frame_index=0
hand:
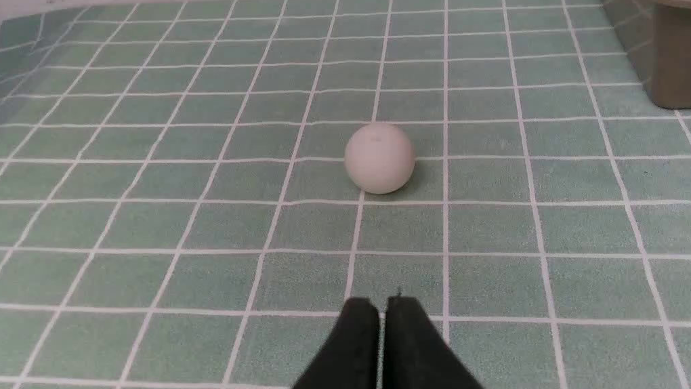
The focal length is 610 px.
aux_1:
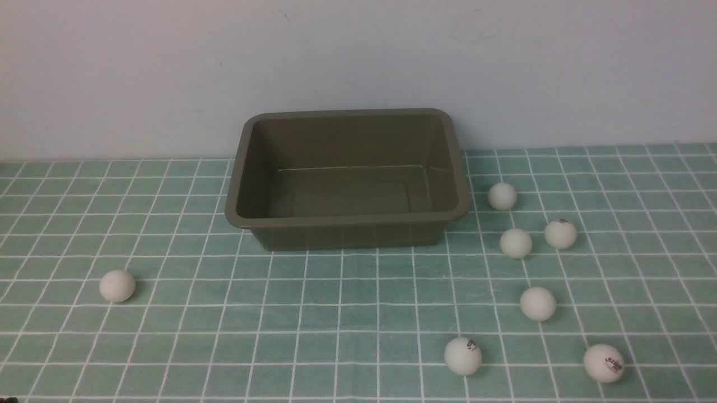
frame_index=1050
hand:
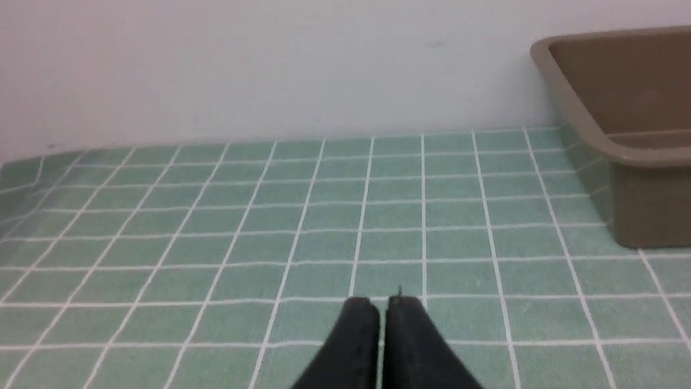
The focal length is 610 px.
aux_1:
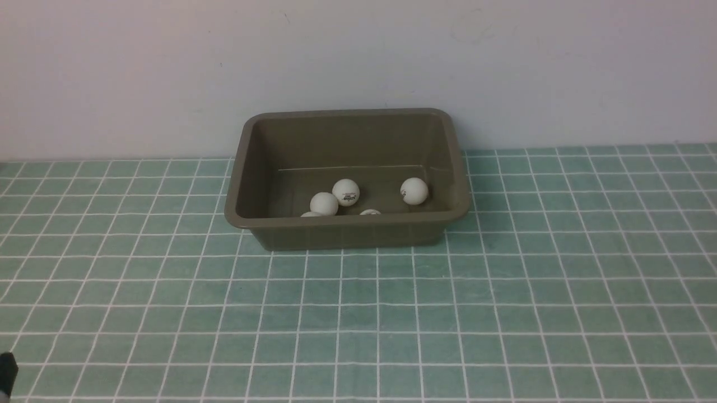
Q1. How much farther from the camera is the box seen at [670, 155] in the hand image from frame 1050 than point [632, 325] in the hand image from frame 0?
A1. 0.078 m.

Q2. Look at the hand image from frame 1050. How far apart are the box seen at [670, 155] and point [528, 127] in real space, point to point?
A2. 0.281 m.

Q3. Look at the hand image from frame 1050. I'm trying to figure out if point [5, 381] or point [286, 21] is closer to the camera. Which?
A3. Point [5, 381].

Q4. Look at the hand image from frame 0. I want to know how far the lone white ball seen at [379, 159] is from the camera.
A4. 0.402 m.

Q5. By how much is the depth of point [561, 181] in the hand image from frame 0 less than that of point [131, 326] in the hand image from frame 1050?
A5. 0.068 m.

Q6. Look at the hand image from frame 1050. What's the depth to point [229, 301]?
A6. 0.500 m.

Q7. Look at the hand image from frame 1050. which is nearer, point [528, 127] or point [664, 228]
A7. Point [664, 228].

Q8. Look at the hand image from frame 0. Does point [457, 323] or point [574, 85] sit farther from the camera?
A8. Point [574, 85].

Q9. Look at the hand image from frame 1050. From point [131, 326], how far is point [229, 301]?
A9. 0.076 m.

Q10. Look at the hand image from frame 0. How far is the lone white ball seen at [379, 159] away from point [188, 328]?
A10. 0.158 m.

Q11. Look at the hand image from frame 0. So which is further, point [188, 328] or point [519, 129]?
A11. Point [519, 129].

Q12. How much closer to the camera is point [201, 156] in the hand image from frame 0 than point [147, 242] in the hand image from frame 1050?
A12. 0.092 m.

